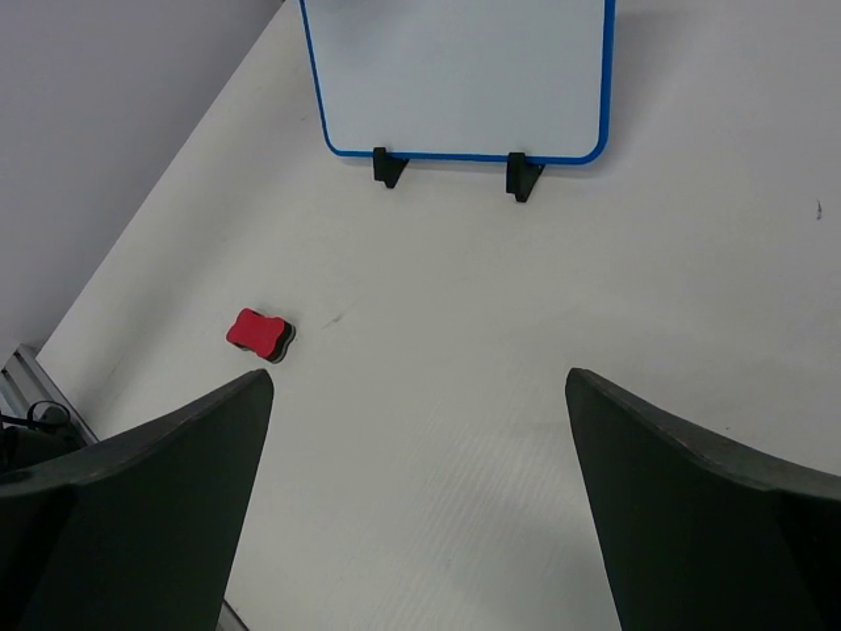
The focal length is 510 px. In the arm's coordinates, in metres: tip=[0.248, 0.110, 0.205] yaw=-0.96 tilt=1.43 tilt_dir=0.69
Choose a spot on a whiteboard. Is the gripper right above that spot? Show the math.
Whiteboard: pixel (425, 79)
Where the gripper would land: (579, 501)
Error right in the picture ≈ -0.067 m
Error up in the picture ≈ 0.356 m
Picture right, in the arm's axes = (cos(yaw), sin(yaw)) = (cos(-0.96), sin(-0.96)) = (0.574, -0.819)
Picture up, in the arm's axes = (-sin(yaw), cos(yaw)) = (0.819, 0.574)
Move = error right × picture right + error up × picture up = -0.067 × (0.574, -0.819) + 0.356 × (0.819, 0.574) = (0.253, 0.259) m
New position = tip + move = (0.248, 0.110) + (0.253, 0.259) = (0.501, 0.369) m
Distance to move = √(0.253² + 0.259²) = 0.362 m
Lined up (within 0.02 m)? 0.362 ≥ 0.02, so no
